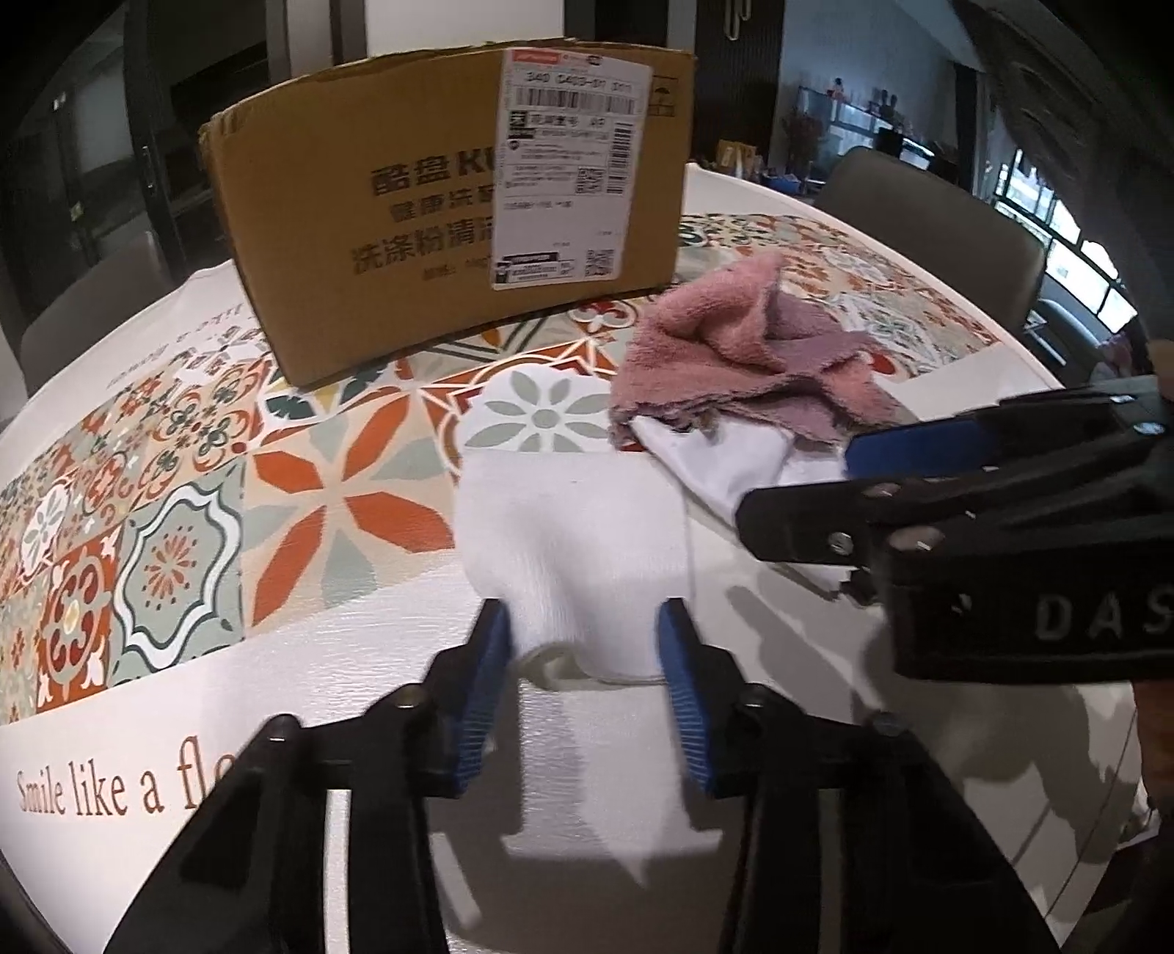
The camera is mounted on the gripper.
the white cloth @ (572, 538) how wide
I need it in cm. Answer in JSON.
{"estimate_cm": 7.0}
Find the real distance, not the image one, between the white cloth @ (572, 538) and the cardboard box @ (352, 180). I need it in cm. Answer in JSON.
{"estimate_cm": 16.8}
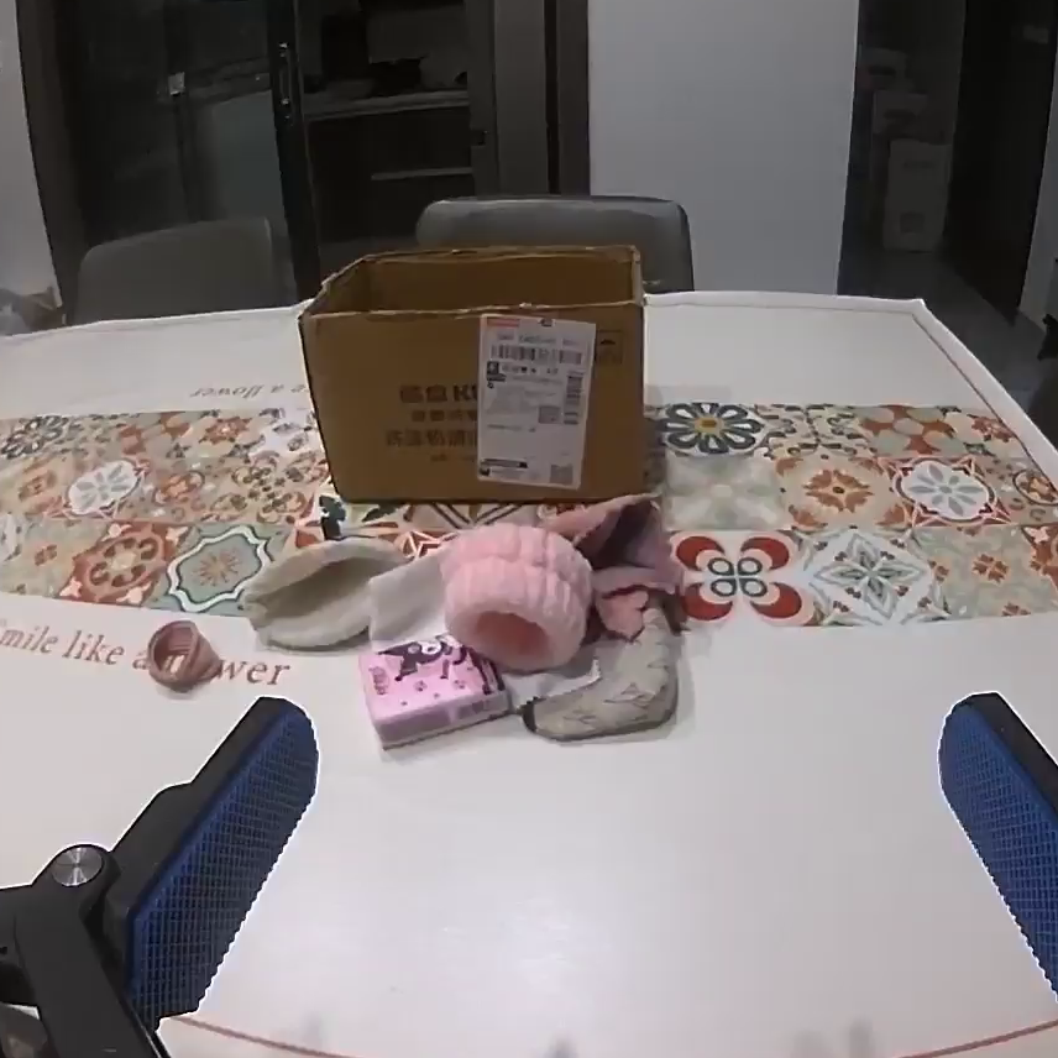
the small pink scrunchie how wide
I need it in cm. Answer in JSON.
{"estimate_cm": 7.3}
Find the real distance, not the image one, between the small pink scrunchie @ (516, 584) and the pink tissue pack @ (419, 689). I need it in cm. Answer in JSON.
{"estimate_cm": 7.6}
